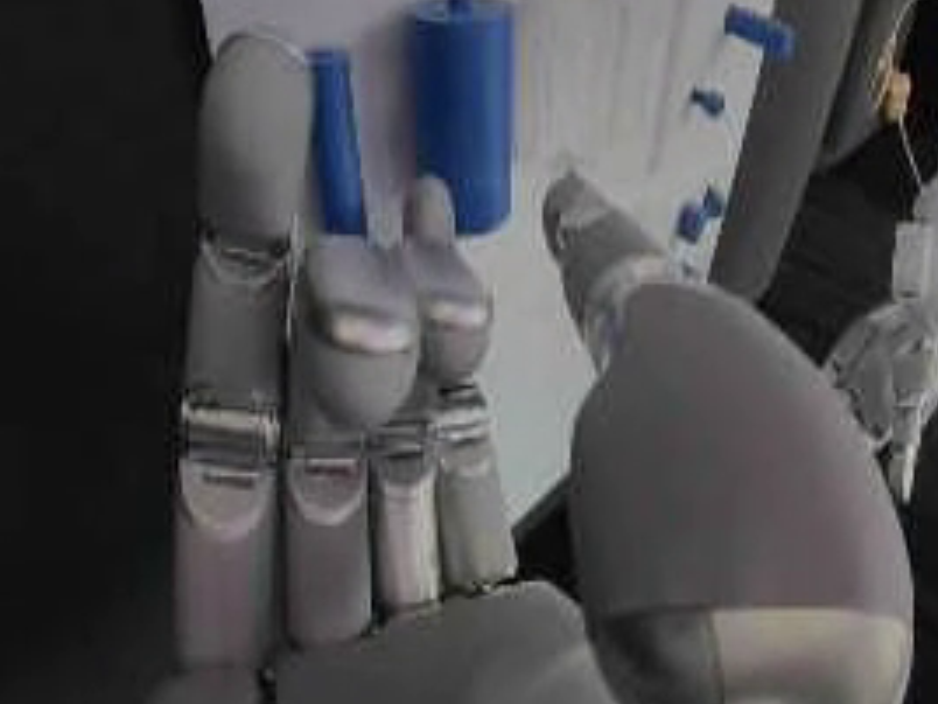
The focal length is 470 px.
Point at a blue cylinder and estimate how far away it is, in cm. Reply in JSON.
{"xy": [460, 40], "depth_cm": 12.0}
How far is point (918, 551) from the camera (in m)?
0.829
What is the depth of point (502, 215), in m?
0.156
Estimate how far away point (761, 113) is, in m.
0.390
